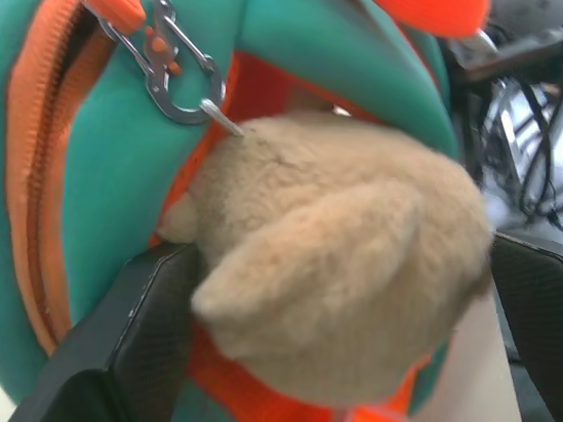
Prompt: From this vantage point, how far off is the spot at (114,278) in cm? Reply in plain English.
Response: It's about 7.9 cm away.

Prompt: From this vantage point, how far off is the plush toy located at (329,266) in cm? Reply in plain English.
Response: It's about 6.9 cm away.

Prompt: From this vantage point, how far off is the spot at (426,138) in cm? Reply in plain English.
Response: It's about 10.3 cm away.

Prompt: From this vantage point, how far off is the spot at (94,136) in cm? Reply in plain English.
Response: It's about 7.6 cm away.

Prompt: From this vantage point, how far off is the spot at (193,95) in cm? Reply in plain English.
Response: It's about 8.2 cm away.

